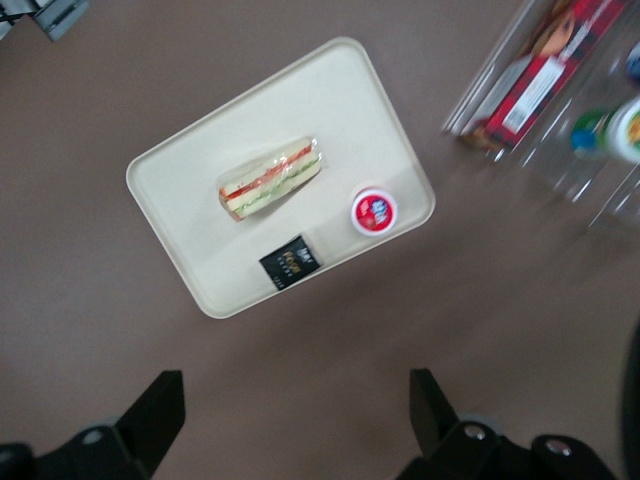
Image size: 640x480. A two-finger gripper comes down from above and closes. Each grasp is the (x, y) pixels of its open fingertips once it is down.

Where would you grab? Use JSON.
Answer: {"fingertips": [[344, 217], [402, 201]]}

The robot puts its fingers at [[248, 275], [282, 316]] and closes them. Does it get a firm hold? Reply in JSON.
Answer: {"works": false, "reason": "misses"}

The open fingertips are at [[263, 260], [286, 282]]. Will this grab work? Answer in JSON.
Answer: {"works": false, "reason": "too_narrow"}

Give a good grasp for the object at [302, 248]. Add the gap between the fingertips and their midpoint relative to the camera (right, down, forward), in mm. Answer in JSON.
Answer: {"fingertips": [[274, 242], [308, 284]], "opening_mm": 78, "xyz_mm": [-47, 34, 557]}

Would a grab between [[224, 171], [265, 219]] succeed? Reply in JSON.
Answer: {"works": true}

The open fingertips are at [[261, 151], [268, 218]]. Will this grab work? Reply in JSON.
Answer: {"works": false, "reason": "slips"}

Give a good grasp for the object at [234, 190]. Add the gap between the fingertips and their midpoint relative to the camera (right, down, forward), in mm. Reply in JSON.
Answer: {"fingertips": [[241, 162], [249, 229]], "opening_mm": 82, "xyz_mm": [-96, -54, 471]}

